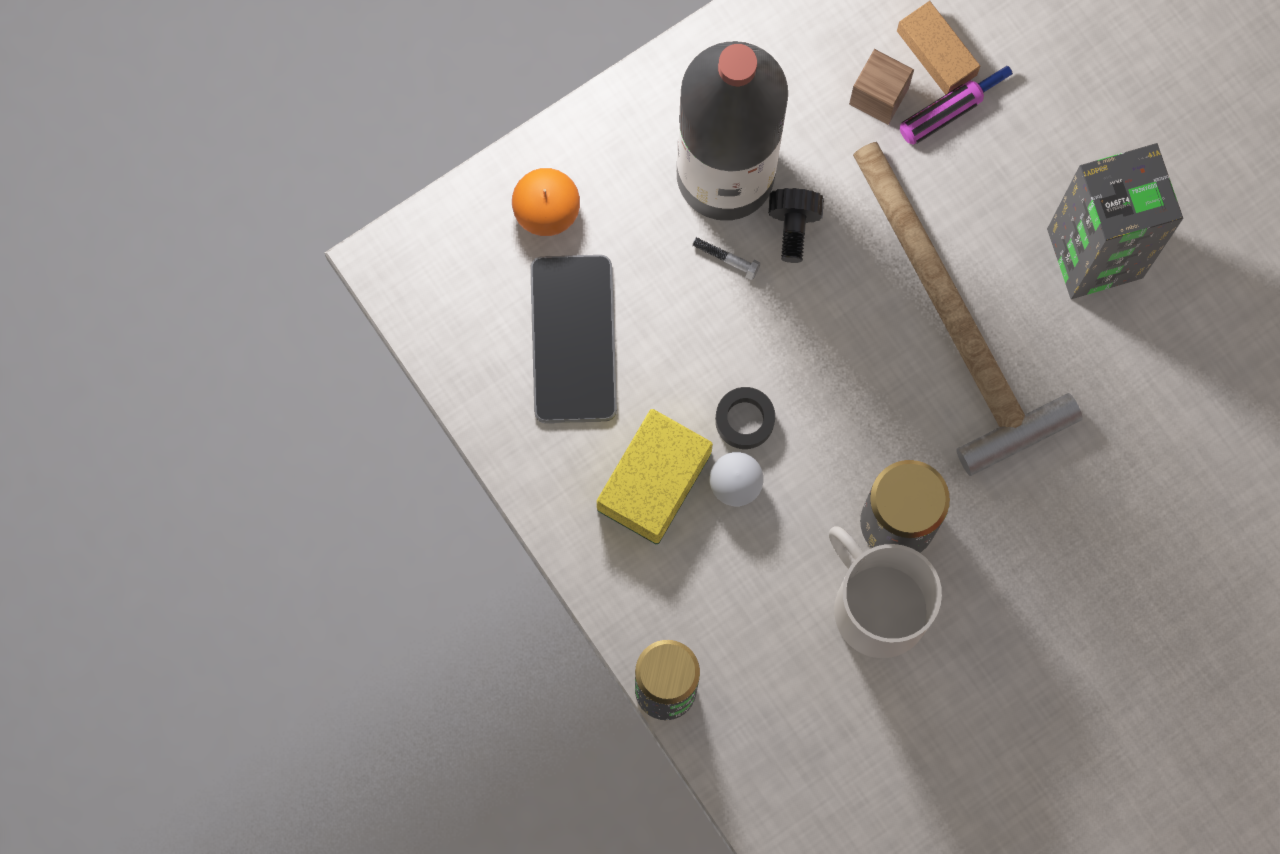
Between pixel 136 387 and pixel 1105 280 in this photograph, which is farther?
pixel 136 387

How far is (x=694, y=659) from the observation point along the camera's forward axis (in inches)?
97.20

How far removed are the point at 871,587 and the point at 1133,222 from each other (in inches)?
15.46

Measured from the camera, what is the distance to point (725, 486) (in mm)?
2589

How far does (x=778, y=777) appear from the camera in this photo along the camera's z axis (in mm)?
2582

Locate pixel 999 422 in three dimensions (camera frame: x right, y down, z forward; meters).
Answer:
(0.313, -0.004, 2.626)

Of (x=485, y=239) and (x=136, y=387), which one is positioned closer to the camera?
(x=485, y=239)

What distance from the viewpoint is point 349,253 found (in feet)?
8.769

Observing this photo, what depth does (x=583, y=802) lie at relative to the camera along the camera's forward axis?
3480 millimetres

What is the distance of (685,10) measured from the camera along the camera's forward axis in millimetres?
3671

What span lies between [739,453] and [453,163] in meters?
1.127

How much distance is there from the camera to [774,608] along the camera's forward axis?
2611 mm

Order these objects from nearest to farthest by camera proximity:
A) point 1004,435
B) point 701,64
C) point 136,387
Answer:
point 701,64, point 1004,435, point 136,387

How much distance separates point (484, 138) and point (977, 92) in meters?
1.075

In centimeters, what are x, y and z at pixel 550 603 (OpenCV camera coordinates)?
(-10.4, 20.6, 352.6)

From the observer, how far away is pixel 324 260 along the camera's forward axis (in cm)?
360.7

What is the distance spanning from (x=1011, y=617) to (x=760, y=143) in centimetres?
47.6

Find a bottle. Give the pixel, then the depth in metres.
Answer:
(730, 129), 2.439 metres
